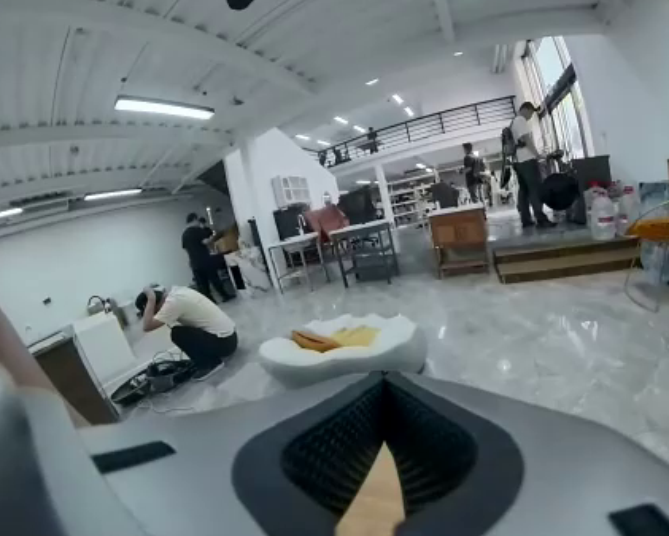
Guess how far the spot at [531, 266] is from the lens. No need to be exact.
Around 190 cm.
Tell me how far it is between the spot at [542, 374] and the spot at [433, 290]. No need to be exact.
Around 156 cm.
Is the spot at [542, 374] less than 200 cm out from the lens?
Yep.
